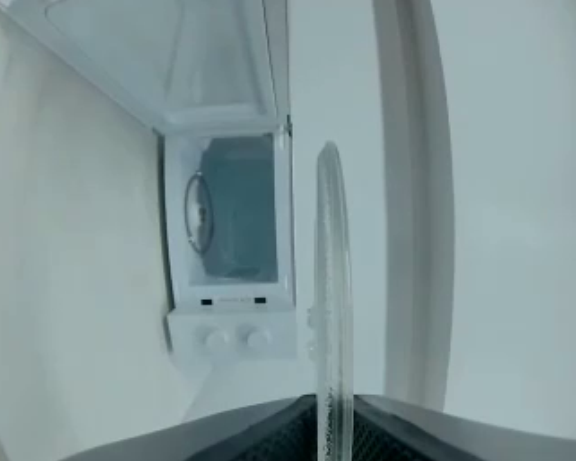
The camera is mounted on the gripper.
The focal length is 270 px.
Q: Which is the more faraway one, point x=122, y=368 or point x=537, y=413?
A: point x=537, y=413
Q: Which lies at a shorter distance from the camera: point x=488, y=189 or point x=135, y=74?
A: point x=135, y=74
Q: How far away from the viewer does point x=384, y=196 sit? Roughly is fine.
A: about 852 mm
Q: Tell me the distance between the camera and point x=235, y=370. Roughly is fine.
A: about 786 mm
